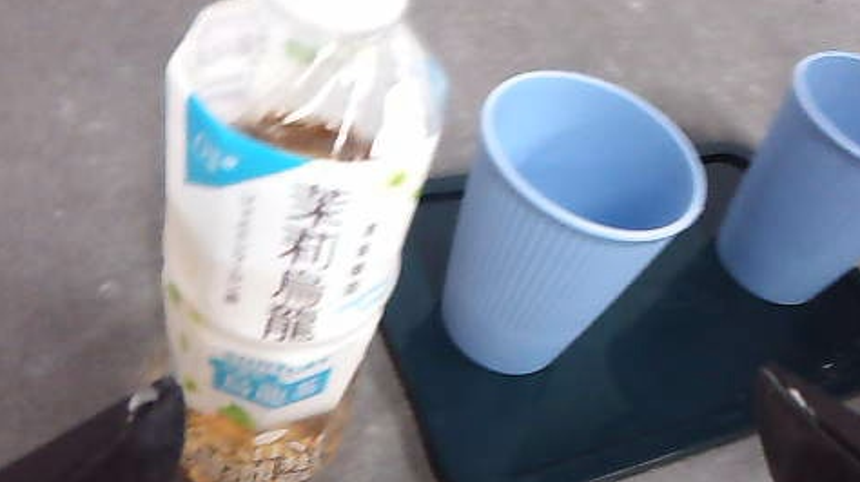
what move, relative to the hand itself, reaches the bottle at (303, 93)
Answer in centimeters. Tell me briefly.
Should be 3.6 centimetres left, 3.2 centimetres up and 6.3 centimetres forward.

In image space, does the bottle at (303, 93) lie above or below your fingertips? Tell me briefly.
In the shot, the bottle at (303, 93) is above the fingertips.

